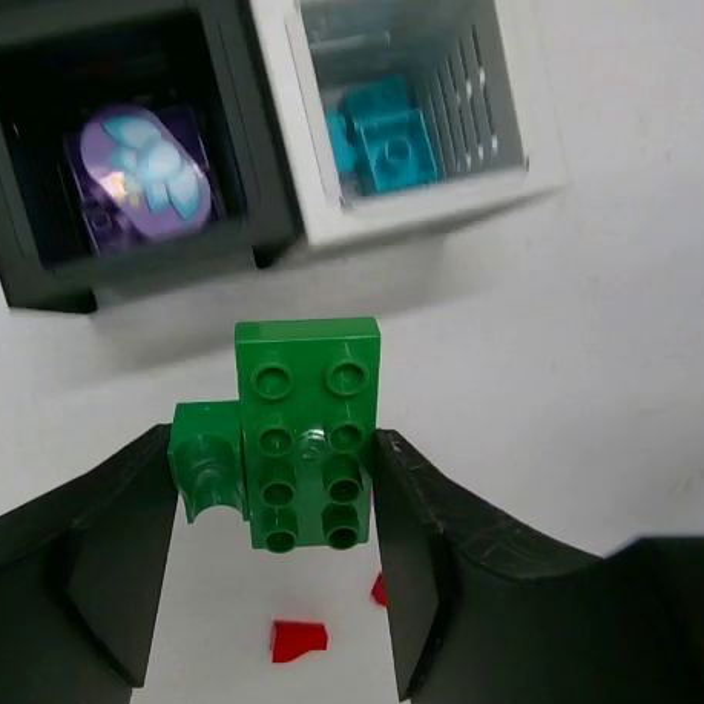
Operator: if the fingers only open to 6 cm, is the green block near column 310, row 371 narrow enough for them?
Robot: Yes.
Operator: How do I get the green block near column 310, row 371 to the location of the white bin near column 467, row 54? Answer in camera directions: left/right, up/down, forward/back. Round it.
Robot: 7 cm to the right / 13 cm up / 12 cm forward.
